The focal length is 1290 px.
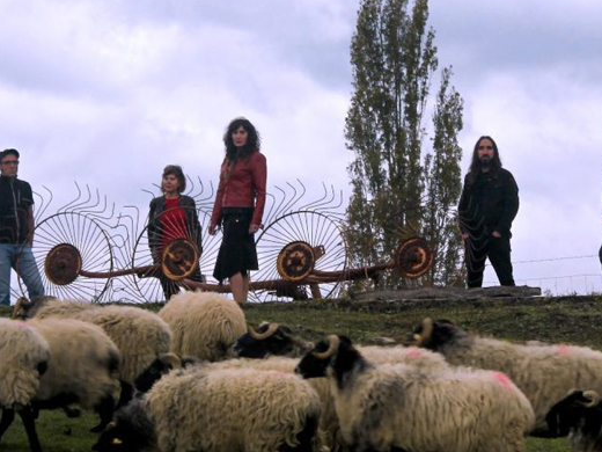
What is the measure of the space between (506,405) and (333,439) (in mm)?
1720

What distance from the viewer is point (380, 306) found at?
19.6 metres

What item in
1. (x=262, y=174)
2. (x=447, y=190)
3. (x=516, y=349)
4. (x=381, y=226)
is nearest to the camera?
(x=516, y=349)

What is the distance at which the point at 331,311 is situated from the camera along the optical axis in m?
19.4

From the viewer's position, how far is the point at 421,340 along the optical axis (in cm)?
1215

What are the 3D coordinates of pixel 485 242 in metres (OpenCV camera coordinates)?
(2.72, 0.25, 19.06)

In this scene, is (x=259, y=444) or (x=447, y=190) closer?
(x=259, y=444)

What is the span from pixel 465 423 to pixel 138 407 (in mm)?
2760

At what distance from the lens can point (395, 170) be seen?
3741 cm

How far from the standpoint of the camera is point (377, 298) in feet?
65.6

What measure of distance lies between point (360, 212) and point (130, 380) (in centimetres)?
2228

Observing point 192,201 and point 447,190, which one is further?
point 447,190

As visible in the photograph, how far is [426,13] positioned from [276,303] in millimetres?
21846

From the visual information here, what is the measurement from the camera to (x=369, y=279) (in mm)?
20735

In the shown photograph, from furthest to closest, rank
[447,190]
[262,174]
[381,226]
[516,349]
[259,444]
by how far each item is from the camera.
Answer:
[447,190] > [381,226] > [262,174] > [516,349] > [259,444]

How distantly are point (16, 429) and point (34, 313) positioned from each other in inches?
60.4

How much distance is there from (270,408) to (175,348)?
141 inches

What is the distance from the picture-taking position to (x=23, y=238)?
1780 centimetres

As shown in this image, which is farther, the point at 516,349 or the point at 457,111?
the point at 457,111

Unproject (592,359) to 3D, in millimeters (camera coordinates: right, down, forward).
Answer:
(2589, 1189, 11479)

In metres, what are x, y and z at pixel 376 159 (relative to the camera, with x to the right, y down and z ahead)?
(2.19, -1.92, 37.29)

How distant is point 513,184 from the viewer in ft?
61.6

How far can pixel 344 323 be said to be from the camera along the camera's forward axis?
1801 cm
